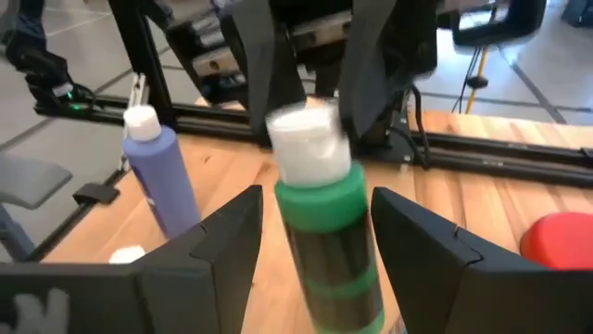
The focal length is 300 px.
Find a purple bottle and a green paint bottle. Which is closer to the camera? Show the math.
Purple bottle: pixel (151, 145), depth: about 28.0 cm
Green paint bottle: pixel (320, 186), depth: about 10.3 cm
Comparison: 10.3 < 28.0
Answer: green paint bottle
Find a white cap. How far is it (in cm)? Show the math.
Pixel: (141, 120)
Edges: (137, 106), (147, 140)
Span in the image = sqrt((147 - 137)^2 + (140 - 106)^2) = 35 px
True span: about 3.3 cm
Depth = focal length * true span / span in the image = 300 * 3.3 / 35 = 28.3 cm
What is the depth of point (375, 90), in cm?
10.9
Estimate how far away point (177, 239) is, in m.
0.067
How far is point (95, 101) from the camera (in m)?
0.586
